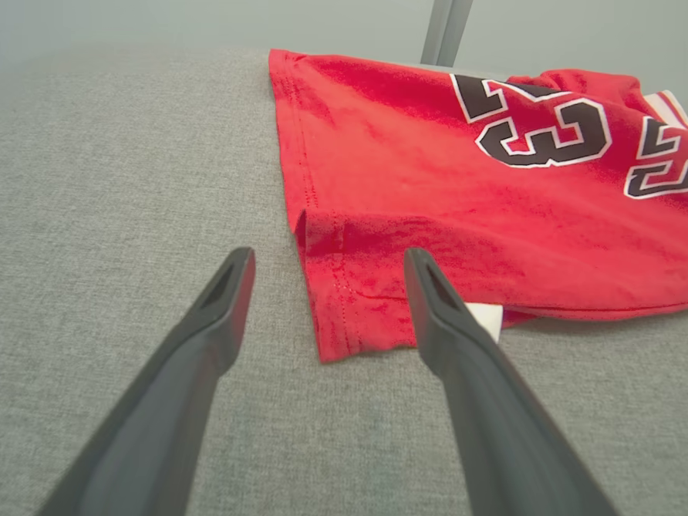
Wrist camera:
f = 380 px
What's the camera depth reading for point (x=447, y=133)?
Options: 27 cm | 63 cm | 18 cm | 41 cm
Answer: 27 cm
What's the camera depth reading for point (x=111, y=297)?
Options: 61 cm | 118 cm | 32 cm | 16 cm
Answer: 16 cm
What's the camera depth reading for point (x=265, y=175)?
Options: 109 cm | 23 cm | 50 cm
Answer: 23 cm
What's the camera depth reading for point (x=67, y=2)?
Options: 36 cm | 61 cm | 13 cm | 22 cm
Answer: 61 cm
